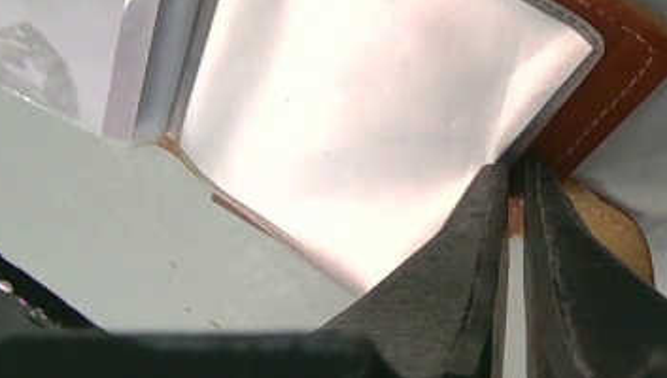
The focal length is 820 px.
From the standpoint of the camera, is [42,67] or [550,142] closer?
[550,142]

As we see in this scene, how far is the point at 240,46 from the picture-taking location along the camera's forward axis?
0.157 meters

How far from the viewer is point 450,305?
8.5 centimetres

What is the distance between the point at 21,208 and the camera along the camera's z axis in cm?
26.6

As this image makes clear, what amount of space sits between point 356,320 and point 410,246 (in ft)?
0.295

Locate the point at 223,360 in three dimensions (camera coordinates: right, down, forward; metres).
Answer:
(-0.004, 0.007, 0.035)

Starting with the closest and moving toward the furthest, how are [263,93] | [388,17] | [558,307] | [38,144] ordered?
[558,307]
[388,17]
[263,93]
[38,144]

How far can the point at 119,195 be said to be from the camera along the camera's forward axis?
0.233 metres

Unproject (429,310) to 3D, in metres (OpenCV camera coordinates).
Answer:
(0.010, 0.012, 0.084)

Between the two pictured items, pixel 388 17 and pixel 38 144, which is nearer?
pixel 388 17

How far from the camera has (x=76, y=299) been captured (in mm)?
294

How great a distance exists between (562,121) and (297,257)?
0.097 metres

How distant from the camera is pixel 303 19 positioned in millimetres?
144

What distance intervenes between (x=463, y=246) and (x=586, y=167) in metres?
0.052

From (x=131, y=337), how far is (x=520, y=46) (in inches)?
3.89

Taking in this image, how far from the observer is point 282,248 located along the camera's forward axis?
21.3 centimetres

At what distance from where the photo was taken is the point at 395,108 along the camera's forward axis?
5.80 inches

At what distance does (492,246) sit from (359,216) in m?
0.073

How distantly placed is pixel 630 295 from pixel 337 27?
0.250 ft

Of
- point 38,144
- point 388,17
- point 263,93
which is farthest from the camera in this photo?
point 38,144

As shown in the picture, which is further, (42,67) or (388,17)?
(42,67)

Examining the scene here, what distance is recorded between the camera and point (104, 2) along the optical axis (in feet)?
0.502

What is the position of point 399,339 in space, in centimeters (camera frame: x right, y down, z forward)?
(0.6, 1.3, 7.6)
